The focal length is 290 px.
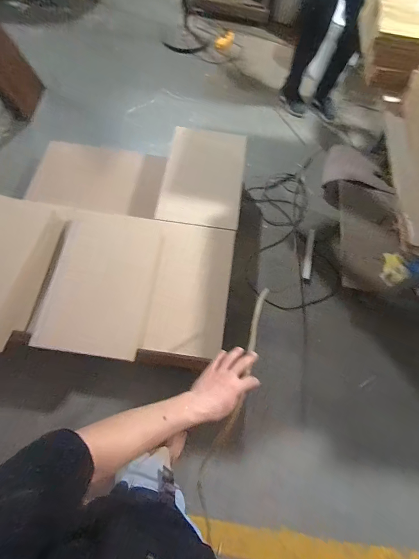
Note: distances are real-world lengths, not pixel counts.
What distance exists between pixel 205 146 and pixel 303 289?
89.8cm

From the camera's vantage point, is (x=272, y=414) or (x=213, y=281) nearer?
(x=213, y=281)

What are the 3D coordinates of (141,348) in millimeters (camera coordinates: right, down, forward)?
(-272, 275, 1156)

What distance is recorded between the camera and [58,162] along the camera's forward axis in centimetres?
140.3

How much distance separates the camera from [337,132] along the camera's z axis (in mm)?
1914

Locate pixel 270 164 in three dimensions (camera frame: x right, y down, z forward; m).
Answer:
(0.400, -0.754, 1.898)

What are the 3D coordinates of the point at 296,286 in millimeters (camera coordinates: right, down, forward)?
(479, 38, 1597)

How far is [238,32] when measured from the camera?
2236 mm

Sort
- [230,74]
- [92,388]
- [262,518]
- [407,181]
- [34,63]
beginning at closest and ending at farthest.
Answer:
[407,181]
[92,388]
[262,518]
[34,63]
[230,74]

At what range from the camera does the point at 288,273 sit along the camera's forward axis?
1608 millimetres

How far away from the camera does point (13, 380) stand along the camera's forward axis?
1.098 m

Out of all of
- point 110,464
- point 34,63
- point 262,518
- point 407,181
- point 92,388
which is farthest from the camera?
point 34,63

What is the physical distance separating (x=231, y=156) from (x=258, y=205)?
16.30 inches

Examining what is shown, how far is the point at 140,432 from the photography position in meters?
0.438

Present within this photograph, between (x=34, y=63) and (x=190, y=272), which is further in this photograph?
(x=34, y=63)

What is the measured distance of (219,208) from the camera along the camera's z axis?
131.7 centimetres

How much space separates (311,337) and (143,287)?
38.01 inches

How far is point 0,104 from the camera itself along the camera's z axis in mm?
1649

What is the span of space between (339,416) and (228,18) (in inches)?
111.41

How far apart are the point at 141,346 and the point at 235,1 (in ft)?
8.414

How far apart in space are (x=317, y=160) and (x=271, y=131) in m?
0.364

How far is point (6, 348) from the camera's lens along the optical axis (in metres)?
1.124

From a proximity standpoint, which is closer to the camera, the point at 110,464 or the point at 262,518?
the point at 110,464
